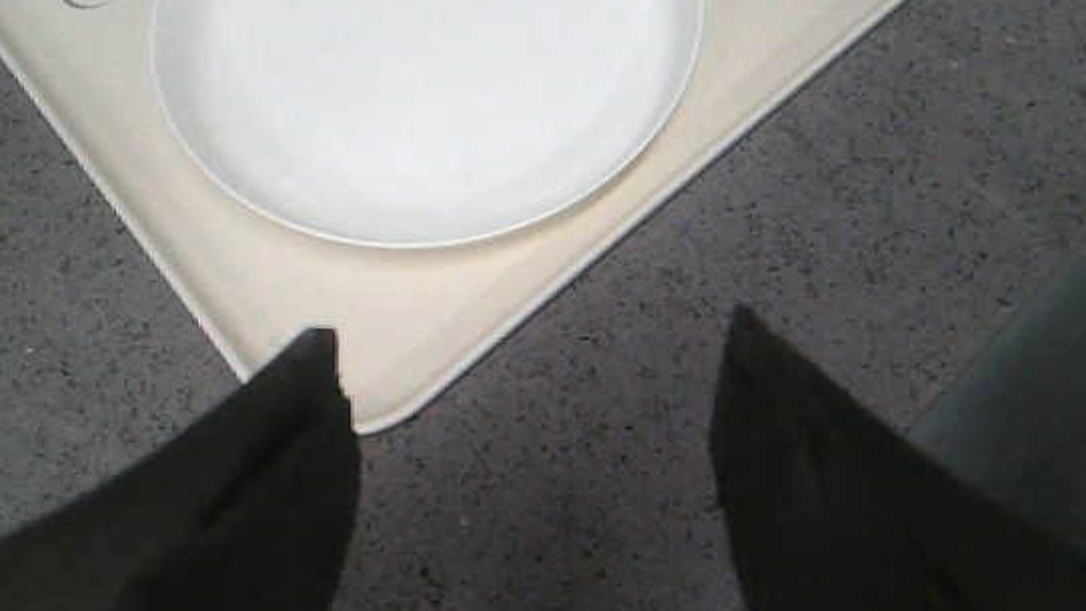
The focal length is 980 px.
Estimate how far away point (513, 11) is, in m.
0.347
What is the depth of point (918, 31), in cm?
33.9
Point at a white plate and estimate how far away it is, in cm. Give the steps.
Position in the image: (427, 23)
Edge pixels: (155, 25), (700, 25)
Size in pixels = 700 - 155 = 545 px
Physical size ≈ 18.2 cm
Distance from the camera = focal length × physical size / size in pixels = 980 × 18.2 / 545 = 32.7 cm
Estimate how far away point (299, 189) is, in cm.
31.6
